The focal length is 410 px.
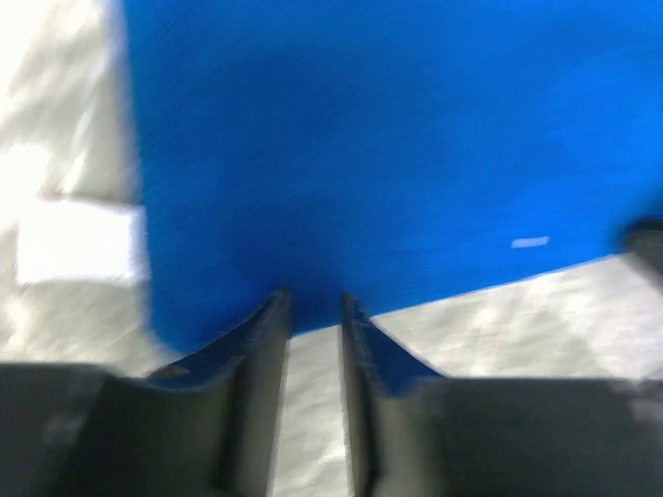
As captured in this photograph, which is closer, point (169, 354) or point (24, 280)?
point (24, 280)

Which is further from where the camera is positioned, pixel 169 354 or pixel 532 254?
pixel 532 254

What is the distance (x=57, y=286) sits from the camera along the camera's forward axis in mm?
132

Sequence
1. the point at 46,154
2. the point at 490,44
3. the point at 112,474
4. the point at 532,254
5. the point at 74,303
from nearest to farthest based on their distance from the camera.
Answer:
the point at 112,474 < the point at 46,154 < the point at 74,303 < the point at 490,44 < the point at 532,254

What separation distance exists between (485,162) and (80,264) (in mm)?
168

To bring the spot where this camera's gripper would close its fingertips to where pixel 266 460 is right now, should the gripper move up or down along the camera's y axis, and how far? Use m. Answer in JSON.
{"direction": "down", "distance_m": 0.036}

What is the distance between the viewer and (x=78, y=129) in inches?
4.64

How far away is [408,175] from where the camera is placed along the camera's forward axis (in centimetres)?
17.1

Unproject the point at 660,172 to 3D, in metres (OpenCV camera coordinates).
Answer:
(0.200, -0.048, 0.242)

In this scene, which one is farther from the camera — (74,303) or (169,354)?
(169,354)

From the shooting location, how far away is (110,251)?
0.444ft

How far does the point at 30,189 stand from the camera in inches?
4.66

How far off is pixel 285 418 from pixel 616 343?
31.0cm

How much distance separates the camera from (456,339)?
242 mm

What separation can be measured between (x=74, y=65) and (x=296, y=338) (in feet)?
0.43

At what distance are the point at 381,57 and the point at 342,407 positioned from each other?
0.17 metres

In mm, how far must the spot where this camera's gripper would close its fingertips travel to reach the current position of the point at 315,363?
62

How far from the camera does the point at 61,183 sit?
4.78 inches

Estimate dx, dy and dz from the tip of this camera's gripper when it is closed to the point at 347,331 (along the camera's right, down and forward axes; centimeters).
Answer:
(1.0, 0.4, -4.2)

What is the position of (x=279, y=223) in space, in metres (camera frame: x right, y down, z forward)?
(-0.020, -0.011, 0.156)

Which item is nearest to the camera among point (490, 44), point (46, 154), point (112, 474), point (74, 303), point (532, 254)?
point (112, 474)

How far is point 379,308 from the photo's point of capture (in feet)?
0.66

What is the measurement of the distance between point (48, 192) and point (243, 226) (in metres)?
0.06

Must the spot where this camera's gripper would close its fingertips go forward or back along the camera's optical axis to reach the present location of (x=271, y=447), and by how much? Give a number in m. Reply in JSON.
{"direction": "back", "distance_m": 0.033}

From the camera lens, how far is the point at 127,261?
5.48 inches

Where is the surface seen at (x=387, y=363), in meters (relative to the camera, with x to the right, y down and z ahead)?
(0.012, 0.023, 0.082)

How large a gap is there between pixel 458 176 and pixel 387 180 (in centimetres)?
3.7
